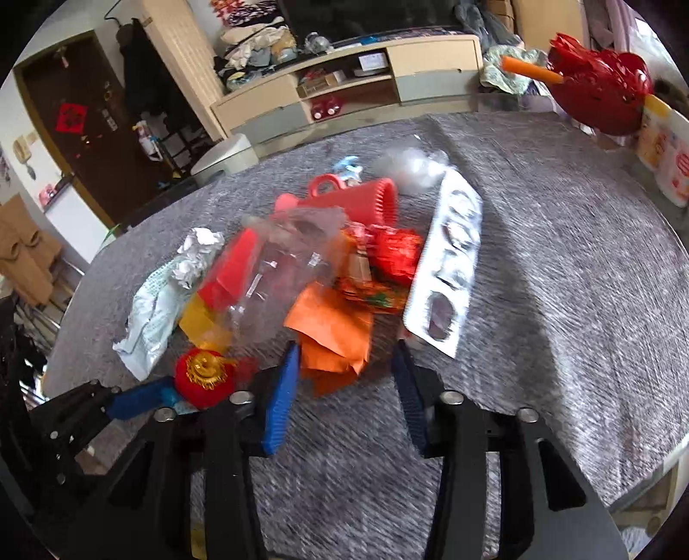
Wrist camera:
Query: Which is at less depth: pixel 247,391 or the crumpled orange paper @ 331,331?
A. the crumpled orange paper @ 331,331 B. pixel 247,391
Result: B. pixel 247,391
Query: depth check: pixel 429,351 vs pixel 242,261, which is farther
A. pixel 242,261 B. pixel 429,351
Result: A. pixel 242,261
Query: Along the viewing direction, how far away is pixel 221,284?
A. 5.8 in B. 12.6 in
Result: A. 5.8 in
Query: am i right that pixel 188,410 is further from camera than pixel 467,402
A. Yes B. No
Result: A. Yes
Query: Tell me how far it is between the crumpled orange paper @ 331,331 and the silver blister tray @ 448,267.
A. 3.7 in B. 2.5 in
Result: B. 2.5 in
Query: Could you estimate how far the silver blister tray @ 448,267 is from the camera?
A. 4.8 in B. 3.3 in
Result: A. 4.8 in
Query: From this vantage point, how far off is pixel 366,263?
A. 2.5 in B. 4.6 in
Result: B. 4.6 in
